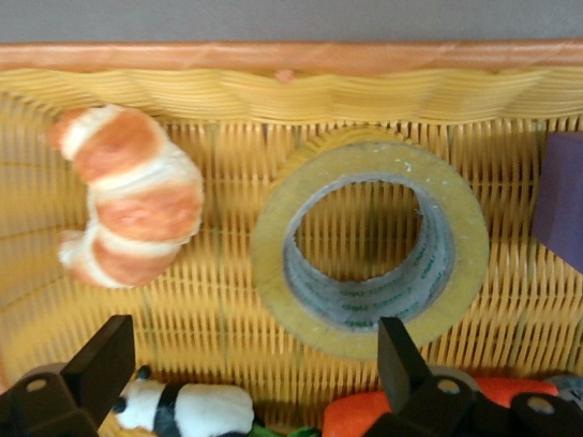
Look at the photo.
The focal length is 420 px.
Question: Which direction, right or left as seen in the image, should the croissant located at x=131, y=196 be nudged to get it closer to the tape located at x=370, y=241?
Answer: right

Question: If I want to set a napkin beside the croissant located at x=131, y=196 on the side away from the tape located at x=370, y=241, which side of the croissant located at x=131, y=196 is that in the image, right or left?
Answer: left

